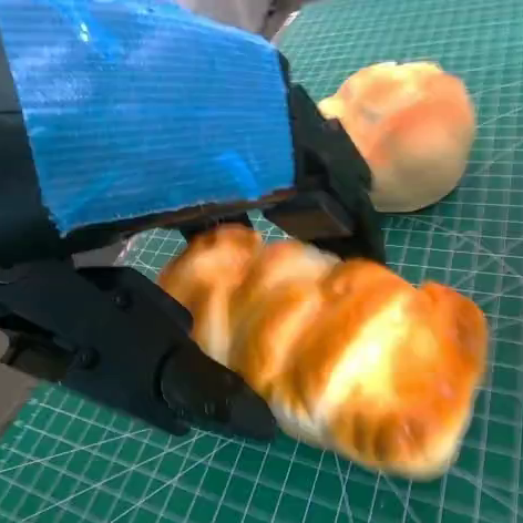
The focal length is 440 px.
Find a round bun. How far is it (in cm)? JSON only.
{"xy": [401, 133], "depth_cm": 17.8}
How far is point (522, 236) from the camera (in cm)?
17.9
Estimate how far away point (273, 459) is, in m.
0.149
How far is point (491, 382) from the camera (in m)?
0.146
